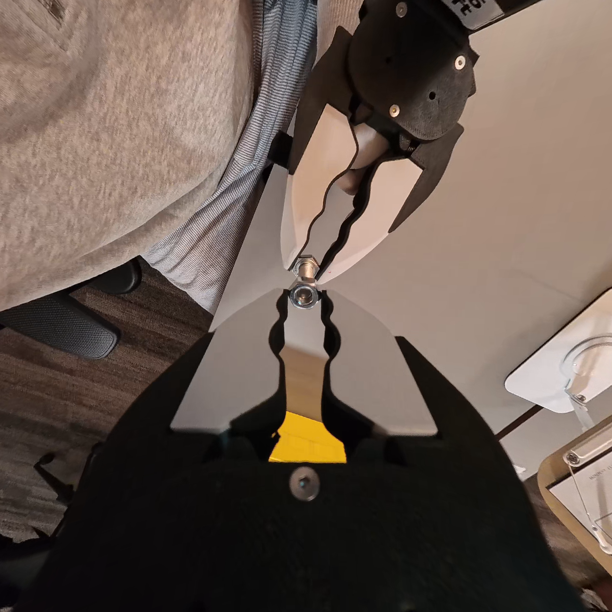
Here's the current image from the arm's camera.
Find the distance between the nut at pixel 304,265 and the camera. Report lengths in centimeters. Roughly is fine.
17 cm
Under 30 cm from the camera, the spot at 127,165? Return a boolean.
true
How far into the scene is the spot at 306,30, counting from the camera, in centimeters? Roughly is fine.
27 cm
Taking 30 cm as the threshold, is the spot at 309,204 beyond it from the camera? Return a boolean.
false
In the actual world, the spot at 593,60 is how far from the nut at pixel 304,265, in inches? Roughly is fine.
14 in
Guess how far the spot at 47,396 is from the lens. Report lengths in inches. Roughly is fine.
59 in
